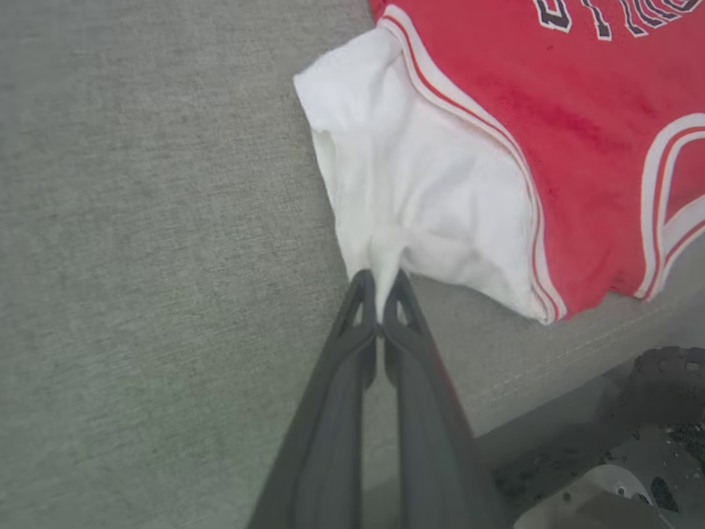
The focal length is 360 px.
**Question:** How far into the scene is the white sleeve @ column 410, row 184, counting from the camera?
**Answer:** 14.3 cm

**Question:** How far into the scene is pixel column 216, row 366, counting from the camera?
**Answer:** 13.8 cm

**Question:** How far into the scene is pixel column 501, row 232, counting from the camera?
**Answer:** 14.7 cm

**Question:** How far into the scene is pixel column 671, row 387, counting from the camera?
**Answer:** 40.2 cm

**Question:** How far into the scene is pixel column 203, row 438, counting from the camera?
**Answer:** 13.5 cm

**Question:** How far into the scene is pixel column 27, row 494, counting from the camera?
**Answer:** 12.5 cm

